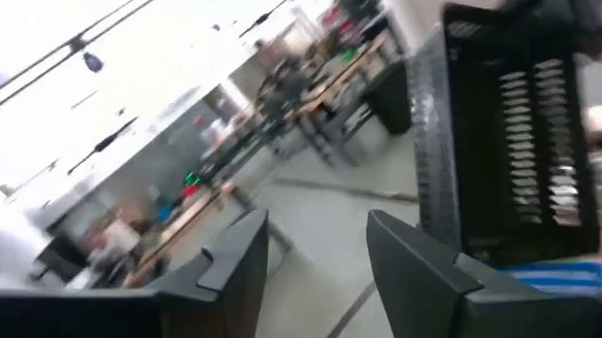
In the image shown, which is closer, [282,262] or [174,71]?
[282,262]

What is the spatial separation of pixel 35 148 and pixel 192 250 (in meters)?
2.02

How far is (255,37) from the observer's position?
4013 mm

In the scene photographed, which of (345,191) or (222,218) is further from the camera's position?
(345,191)

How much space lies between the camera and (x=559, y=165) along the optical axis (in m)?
0.21

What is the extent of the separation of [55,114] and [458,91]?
413.7 centimetres

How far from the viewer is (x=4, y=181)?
3.21 m

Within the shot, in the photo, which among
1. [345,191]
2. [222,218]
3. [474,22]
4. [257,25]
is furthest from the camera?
[257,25]

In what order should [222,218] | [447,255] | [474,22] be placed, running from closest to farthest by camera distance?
[447,255], [474,22], [222,218]

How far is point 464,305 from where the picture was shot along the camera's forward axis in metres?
0.06

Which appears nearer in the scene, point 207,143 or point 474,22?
point 474,22

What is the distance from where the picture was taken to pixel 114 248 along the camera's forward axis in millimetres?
2665

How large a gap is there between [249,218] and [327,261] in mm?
2711

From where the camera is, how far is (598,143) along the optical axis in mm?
617

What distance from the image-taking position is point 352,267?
243.3cm

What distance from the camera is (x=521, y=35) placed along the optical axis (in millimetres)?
206

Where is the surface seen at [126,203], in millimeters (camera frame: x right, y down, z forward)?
(-1877, 372, 3528)

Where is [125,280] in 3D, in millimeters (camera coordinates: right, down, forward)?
(-1308, 833, 2440)

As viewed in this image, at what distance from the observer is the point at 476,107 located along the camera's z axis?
8.03 inches

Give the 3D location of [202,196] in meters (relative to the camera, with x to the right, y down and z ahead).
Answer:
(-0.811, 0.225, 2.731)

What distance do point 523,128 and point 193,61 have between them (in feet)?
13.10

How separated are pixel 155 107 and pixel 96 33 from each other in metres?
0.93

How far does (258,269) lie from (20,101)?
4.30 m
